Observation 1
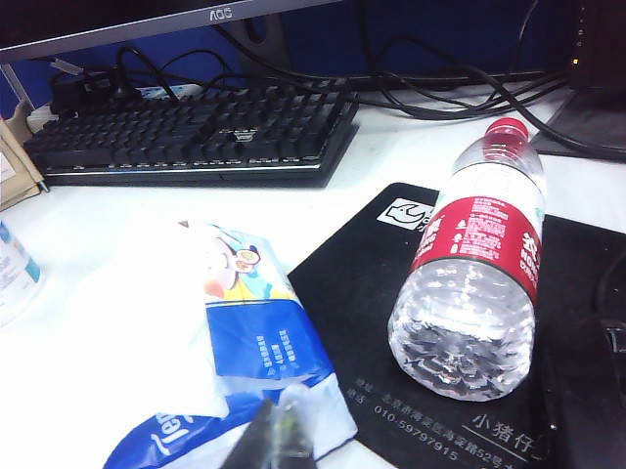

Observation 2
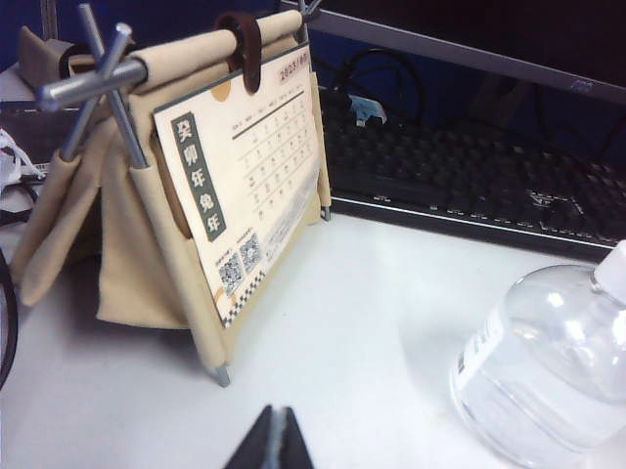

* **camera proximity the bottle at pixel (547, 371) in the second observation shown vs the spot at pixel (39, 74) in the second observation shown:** The bottle at pixel (547, 371) in the second observation shown
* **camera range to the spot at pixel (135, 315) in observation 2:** 203 millimeters
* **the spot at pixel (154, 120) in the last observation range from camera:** 175 millimeters
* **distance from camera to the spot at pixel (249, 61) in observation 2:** 228 millimeters
